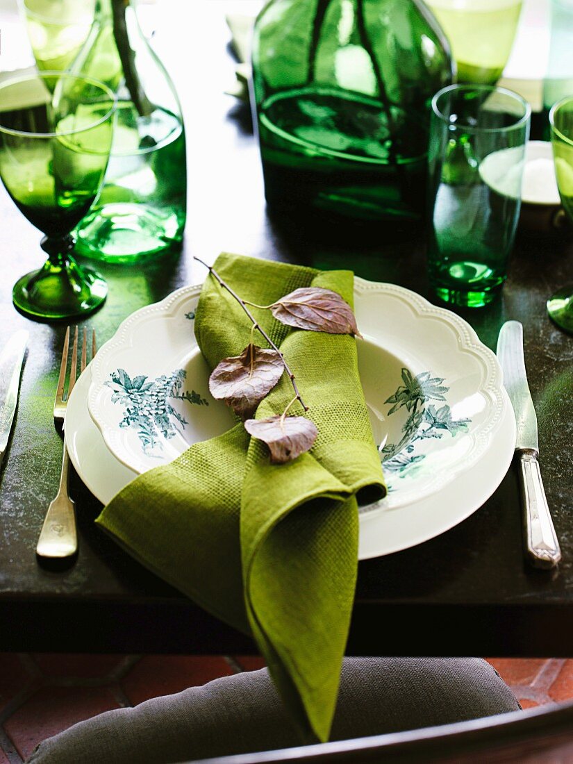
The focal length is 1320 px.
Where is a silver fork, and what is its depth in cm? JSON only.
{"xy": [63, 505], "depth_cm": 74.0}
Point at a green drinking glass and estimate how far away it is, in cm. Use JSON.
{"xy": [474, 190], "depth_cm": 89.8}
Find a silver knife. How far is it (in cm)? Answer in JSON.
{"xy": [527, 449], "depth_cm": 78.3}
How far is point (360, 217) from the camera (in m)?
0.995
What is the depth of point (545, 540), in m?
0.725
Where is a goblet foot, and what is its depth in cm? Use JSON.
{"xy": [60, 291], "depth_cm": 91.8}
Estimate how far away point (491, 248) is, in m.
0.917
